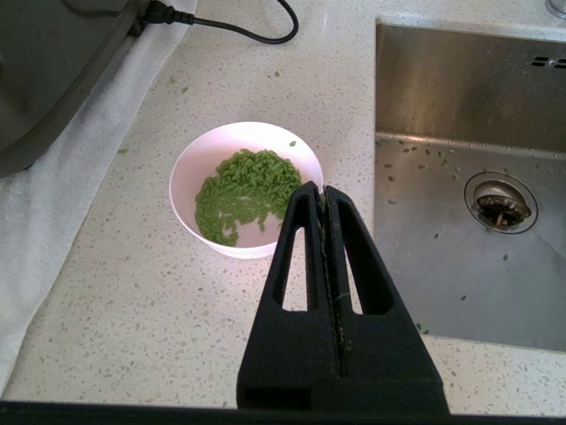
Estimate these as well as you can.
farther from camera (the spot at pixel (158, 353) vs the bowl @ (200, 172)) ... The bowl @ (200, 172).
distant one of the spot at pixel (114, 162), the spot at pixel (44, 287) ... The spot at pixel (114, 162).
estimated depth of the spot at pixel (180, 258) ... 318 mm.
